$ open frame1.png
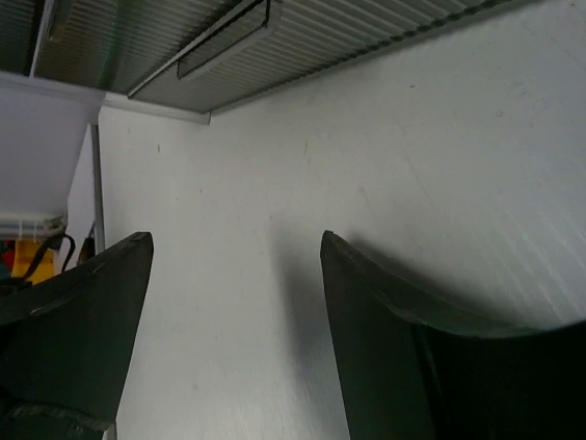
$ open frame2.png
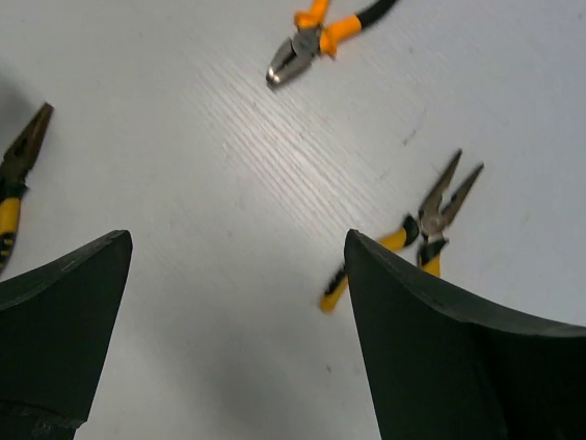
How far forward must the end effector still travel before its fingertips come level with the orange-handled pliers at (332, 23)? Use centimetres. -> 23.1 centimetres or so.
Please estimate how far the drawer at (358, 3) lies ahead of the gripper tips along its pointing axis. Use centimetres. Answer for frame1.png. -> Estimated 3.7 centimetres.
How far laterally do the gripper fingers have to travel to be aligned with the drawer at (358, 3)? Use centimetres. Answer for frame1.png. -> That's 3.6 centimetres right.
